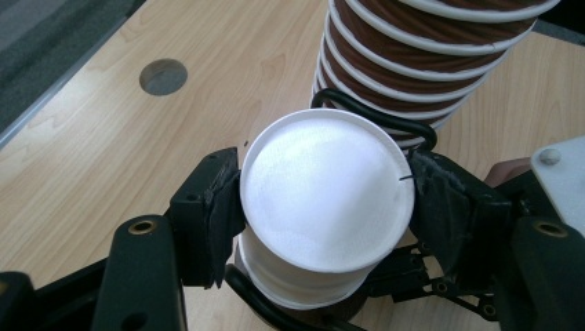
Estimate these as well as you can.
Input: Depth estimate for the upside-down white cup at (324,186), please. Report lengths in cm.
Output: around 9.7 centimetres
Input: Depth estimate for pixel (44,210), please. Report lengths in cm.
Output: around 25.1 centimetres
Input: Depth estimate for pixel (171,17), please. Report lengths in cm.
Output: around 35.2 centimetres
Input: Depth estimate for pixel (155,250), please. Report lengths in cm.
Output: around 6.1 centimetres
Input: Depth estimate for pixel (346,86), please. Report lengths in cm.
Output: around 15.4 centimetres
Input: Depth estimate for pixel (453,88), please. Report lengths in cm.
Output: around 13.5 centimetres
